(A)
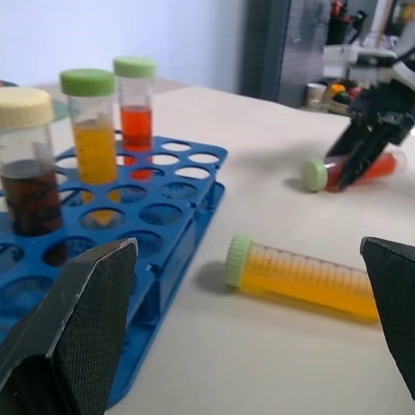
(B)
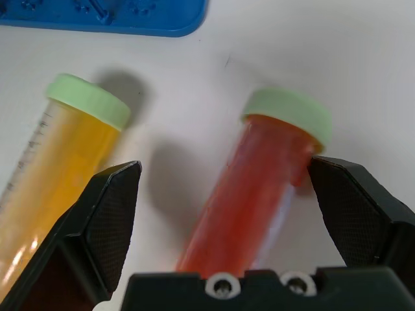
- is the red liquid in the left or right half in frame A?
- right
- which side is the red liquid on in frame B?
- right
